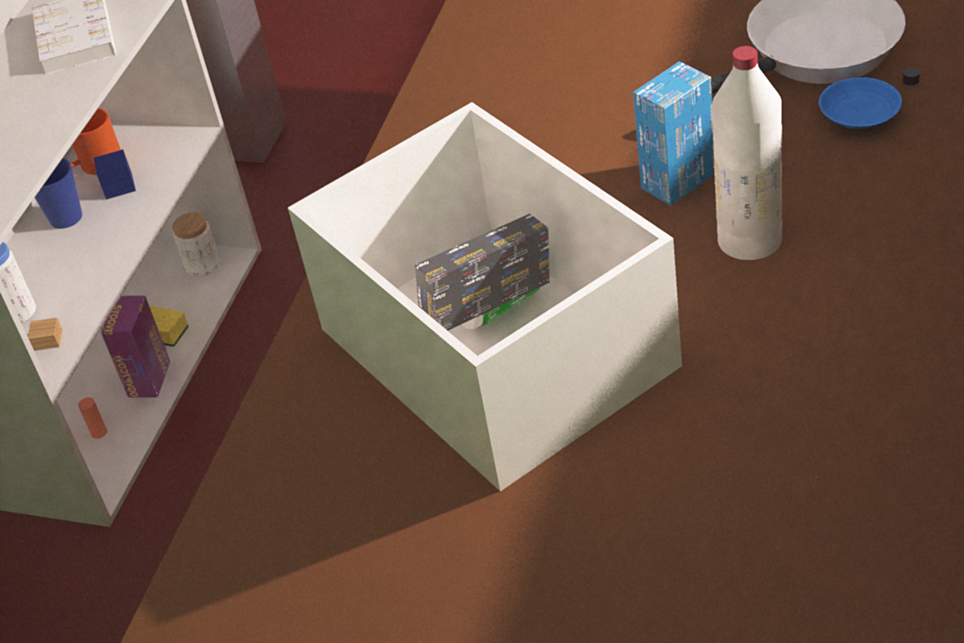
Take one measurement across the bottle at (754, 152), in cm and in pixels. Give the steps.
Real size ≈ 8.6 cm
Opposite edges: (714, 153), (781, 152)
Size in the image = √((781 − 714)² + (153 − 152)²) = 67 px
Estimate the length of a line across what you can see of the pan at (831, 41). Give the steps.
Real size ≈ 22.0 cm
Opposite edges: (752, 41), (897, 41)
Size in the image = 897 − 752 = 145 px
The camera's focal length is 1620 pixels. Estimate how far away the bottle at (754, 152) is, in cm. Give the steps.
Distance = focal length × real size ÷ size in the image = 1620 × 8.6 ÷ 67 = 207.9 cm
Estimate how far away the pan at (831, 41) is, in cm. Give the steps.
Distance = focal length × real size ÷ size in the image = 1620 × 22.0 ÷ 145 = 245.8 cm
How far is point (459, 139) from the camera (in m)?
2.19
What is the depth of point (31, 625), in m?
2.75
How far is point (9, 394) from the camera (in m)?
2.67
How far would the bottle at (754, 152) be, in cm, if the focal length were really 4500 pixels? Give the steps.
Distance = focal length × real size ÷ size in the image = 4500 × 8.6 ÷ 67 = 577.6 cm
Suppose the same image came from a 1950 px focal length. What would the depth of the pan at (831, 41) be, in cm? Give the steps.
Distance = focal length × real size ÷ size in the image = 1950 × 22.0 ÷ 145 = 295.9 cm
